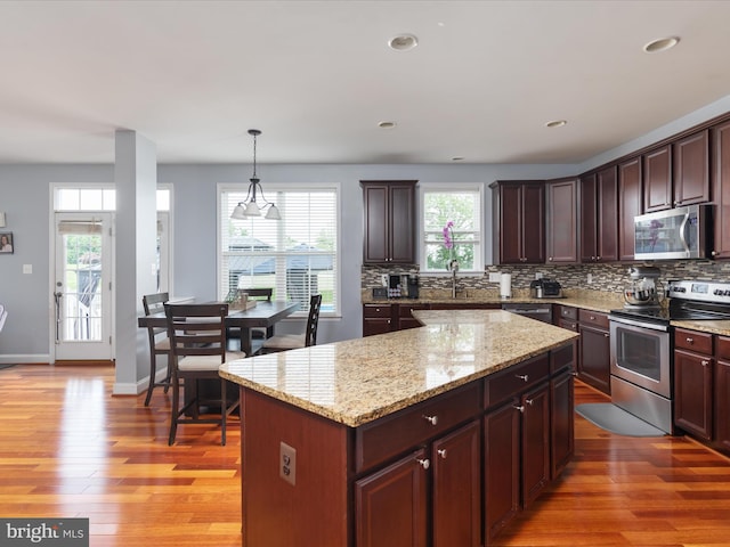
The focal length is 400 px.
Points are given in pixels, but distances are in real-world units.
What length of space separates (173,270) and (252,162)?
1771mm

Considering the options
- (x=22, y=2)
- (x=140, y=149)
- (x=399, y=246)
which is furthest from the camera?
(x=399, y=246)

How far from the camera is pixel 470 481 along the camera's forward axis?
60.1 inches

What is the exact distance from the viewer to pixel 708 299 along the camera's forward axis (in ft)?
10.6

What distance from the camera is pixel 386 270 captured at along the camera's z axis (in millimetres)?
5379

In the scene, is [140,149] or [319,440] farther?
[140,149]

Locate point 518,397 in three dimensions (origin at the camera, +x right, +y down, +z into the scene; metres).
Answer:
(0.70, 0.56, 1.83)

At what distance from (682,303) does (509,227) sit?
6.73 feet

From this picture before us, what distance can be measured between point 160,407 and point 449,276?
3671mm

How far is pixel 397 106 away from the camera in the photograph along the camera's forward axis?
3420mm

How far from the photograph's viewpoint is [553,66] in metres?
2.74

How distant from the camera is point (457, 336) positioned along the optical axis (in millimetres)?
2217

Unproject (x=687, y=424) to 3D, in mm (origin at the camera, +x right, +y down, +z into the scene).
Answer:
(2300, 1079, 2873)

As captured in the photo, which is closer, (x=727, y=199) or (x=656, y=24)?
(x=656, y=24)

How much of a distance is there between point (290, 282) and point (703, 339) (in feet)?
14.1

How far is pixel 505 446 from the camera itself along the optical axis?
1732 millimetres

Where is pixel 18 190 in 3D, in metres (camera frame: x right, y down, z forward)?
(-4.56, -1.09, 5.30)

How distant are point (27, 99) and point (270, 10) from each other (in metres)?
2.54

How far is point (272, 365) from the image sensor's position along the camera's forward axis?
1.59 m

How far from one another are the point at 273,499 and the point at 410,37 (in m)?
2.46

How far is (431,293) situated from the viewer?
5.39 meters

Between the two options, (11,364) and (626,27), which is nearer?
(626,27)

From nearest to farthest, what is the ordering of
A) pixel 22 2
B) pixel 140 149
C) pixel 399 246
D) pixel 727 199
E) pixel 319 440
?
pixel 319 440 → pixel 22 2 → pixel 727 199 → pixel 140 149 → pixel 399 246
